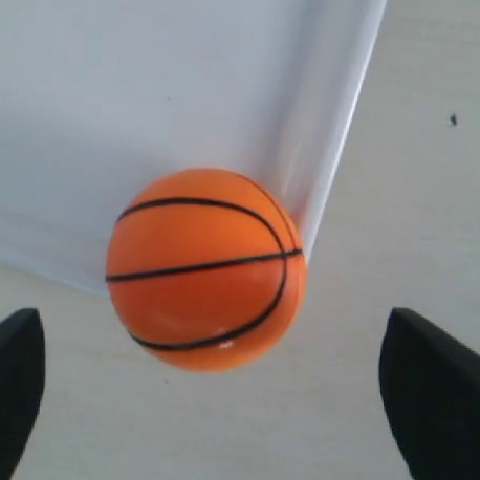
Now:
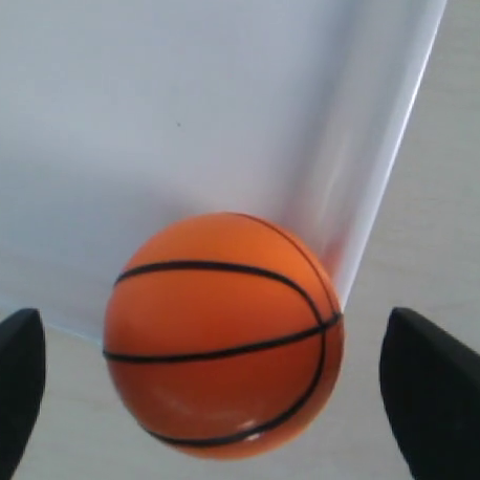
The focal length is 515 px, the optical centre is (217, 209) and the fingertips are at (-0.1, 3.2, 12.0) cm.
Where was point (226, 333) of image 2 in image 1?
[207, 253]
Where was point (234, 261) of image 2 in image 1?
[215, 198]
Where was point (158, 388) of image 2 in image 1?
[150, 299]
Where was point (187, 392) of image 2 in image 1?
[172, 301]
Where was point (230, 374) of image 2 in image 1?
[208, 287]
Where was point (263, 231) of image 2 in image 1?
[239, 180]
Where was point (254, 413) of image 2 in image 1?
[226, 321]
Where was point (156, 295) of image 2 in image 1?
[152, 224]
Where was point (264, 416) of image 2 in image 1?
[234, 324]
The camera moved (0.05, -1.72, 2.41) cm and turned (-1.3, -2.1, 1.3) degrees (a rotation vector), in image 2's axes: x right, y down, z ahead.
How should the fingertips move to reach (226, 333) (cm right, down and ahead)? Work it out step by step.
Match in image 1: (207, 253)
Lens distortion: small
Corrected for the turn = (207, 253) rotated by (1.3, 2.1, -1.3) degrees = (227, 241)
Shift in y = 241 − 333 = -92 px
Pixels from centre = 241 − 209 = 32 px
Depth = (focal length × move down − pixels from centre × move ahead) / shift = (515 × (-1.72) − 32 × 2.41) / (-92) = (-885.8 − 77.12) / (-92) = -962.92 / (-92) = 10.5 cm
Right of the camera = (x − centre x) × depth / focal length = (226 − 217) × 10.5 / 515 = 0.2 cm
Down from the camera = (y − centre y) × depth / focal length = (333 − 209) × 10.5 / 515 = 2.5 cm
Offset = (right, down, depth) − fingertips = (0.2, 2.5, 10.5) − (-0.1, 3.2, 12.0) = (0.3, -0.7, -1.5) cm
Between the fingers? maybe
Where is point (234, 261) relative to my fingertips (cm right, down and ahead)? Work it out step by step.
Match in image 1: (215, 198)
Lens distortion: small
Corrected for the turn = (215, 198) rotated by (1.3, 2.1, -1.3) degrees = (234, 186)
Shift in y = 186 − 261 = -75 px
Pixels from centre = 186 − 209 = -23 px
Depth = (focal length × move down − pixels from centre × move ahead) / shift = (515 × (-1.72) − (-23) × 2.41) / (-75) = (-885.8 − (-55.43)) / (-75) = -830.37 / (-75) = 11.1 cm
Right of the camera = (x − centre x) × depth / focal length = (234 − 217) × 11.1 / 515 = 0.4 cm
Down from the camera = (y − centre y) × depth / focal length = (261 − 209) × 11.1 / 515 = 1.1 cm
Offset = (right, down, depth) − fingertips = (0.4, 1.1, 11.1) − (-0.1, 3.2, 12.0) = (0.5, -2.1, -0.9) cm
Between the fingers? no
